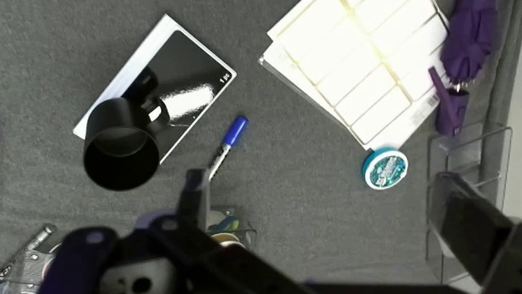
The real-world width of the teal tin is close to 8 centimeters.
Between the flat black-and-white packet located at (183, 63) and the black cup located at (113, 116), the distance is 13 centimeters.
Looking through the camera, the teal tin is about 74 centimeters away.
